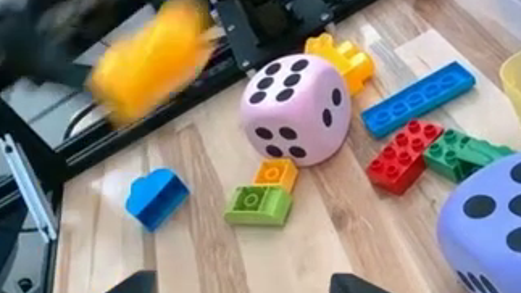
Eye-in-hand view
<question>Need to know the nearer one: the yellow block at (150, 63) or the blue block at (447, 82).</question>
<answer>yellow block</answer>
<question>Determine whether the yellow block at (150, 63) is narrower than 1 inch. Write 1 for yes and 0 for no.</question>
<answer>0</answer>
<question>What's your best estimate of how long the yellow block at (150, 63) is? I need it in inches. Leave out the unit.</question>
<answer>3.3</answer>
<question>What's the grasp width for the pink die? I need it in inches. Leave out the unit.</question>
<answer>4.1</answer>
